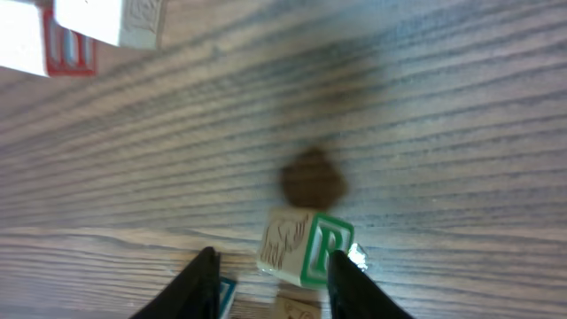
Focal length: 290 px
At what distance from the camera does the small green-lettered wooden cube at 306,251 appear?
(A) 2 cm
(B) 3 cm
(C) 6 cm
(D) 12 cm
(D)
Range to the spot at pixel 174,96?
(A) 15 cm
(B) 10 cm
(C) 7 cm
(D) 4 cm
(A)
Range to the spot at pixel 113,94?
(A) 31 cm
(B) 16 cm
(B)
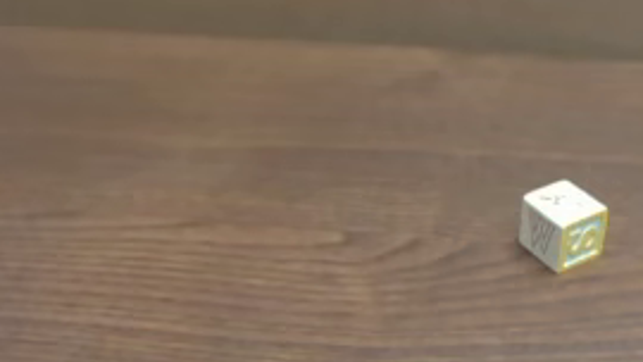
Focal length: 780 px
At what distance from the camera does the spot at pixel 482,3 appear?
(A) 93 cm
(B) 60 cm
(B)
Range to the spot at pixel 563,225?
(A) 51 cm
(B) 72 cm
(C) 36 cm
(C)
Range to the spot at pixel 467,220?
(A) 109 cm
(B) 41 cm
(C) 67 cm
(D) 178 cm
(B)
